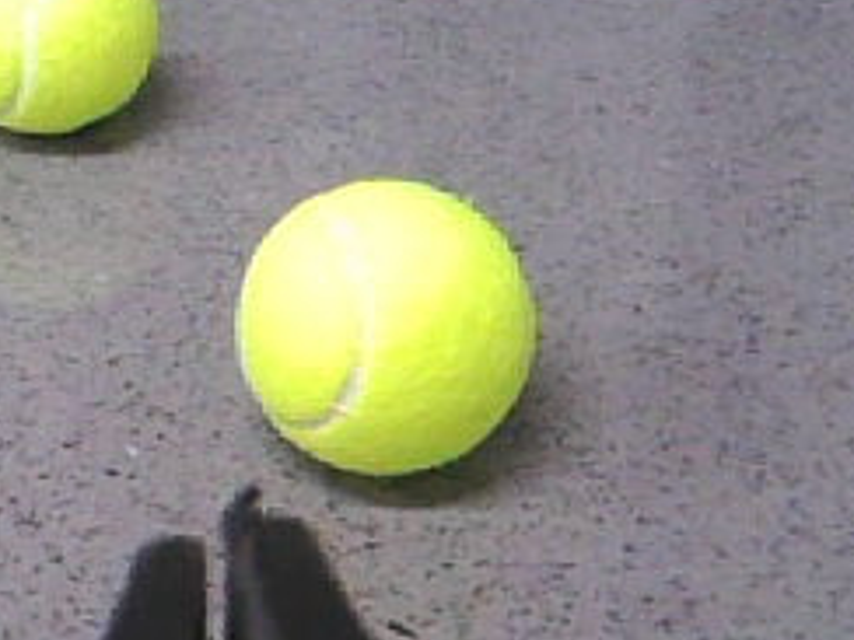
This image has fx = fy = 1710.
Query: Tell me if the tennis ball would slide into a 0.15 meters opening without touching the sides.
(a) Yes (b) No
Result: a
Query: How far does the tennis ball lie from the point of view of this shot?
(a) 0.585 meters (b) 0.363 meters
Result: b
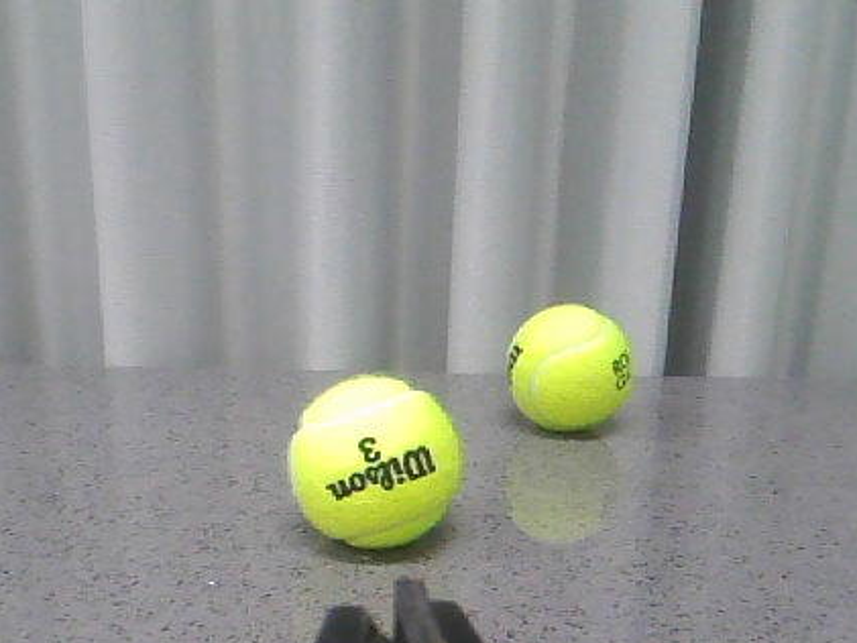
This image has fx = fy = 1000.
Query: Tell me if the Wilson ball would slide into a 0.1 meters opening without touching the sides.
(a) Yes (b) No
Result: a
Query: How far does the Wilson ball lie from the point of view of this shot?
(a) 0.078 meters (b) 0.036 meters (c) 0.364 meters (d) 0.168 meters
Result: c
